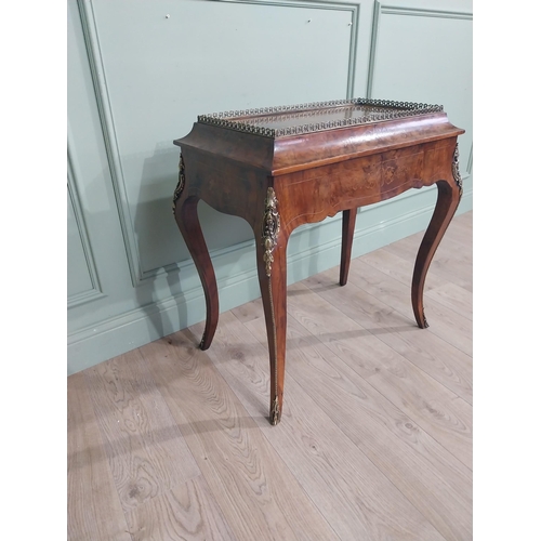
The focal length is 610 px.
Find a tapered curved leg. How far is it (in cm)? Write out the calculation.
Pixel: (274, 297)
Opposite edges: (269, 188), (278, 422)
Size in the image = sqrt((278 - 269)^2 + (422 - 188)^2) = 234 px
Real size: about 54.2 cm
Depth = focal length * real size / size in the image = 610 * 54.2 / 234 = 141.3 cm
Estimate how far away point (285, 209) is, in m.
1.374
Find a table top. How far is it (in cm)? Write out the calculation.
Pixel: (316, 116)
Opposite edges: (201, 122), (441, 107)
Size in the image = sqrt((441 - 201)^2 + (122 - 107)^2) = 240 px
Real size: about 63.4 cm
Depth = focal length * real size / size in the image = 610 * 63.4 / 240 = 161.1 cm
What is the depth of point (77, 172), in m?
1.600
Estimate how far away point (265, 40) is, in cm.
179.2
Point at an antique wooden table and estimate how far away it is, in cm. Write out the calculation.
Pixel: (309, 187)
Opposite edges: (186, 239), (459, 129)
Size in the image = sqrt((459 - 186)^2 + (239 - 129)^2) = 294 px
Real size: about 71.0 cm
Depth = focal length * real size / size in the image = 610 * 71.0 / 294 = 147.3 cm
